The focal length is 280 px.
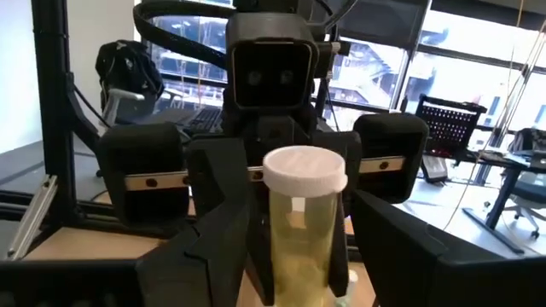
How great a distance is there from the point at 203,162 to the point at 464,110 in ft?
7.77

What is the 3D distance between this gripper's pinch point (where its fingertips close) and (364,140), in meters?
0.08

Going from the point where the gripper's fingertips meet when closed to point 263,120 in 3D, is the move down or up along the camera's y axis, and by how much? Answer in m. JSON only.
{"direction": "up", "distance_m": 0.040}

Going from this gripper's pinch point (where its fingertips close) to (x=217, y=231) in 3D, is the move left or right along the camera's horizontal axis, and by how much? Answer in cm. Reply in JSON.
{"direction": "left", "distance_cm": 2.6}

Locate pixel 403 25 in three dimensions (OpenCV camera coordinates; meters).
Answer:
(1.522, -1.562, 3.327)

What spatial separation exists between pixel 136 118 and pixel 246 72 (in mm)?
2505

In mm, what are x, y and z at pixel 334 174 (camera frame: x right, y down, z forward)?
(18, 7, 87)

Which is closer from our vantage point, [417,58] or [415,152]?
[415,152]

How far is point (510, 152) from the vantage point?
8.355 ft

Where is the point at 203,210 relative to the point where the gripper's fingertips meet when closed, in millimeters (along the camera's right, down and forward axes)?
(-51, 12, 37)

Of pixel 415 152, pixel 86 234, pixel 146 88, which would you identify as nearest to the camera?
pixel 415 152

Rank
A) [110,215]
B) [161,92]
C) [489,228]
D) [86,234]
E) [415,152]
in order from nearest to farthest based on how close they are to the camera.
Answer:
[415,152]
[86,234]
[110,215]
[161,92]
[489,228]

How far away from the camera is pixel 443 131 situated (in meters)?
2.08

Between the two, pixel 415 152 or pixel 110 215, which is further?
pixel 110 215

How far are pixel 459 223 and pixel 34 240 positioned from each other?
3.24m

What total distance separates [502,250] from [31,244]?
3159 millimetres

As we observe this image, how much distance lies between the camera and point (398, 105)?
3.57 m

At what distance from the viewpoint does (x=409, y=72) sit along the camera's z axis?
3515 millimetres

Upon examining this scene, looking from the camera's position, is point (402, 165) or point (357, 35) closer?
point (402, 165)

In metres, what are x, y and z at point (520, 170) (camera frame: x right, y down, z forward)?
(2.055, 0.140, 2.317)

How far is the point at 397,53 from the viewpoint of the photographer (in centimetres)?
340.6

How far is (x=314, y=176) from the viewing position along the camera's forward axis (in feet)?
0.28

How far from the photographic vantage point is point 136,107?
91.79 inches

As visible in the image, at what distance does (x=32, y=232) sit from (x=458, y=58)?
4.25 meters

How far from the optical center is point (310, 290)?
99 mm

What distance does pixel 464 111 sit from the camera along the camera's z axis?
2021mm

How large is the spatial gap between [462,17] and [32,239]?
14.169 ft
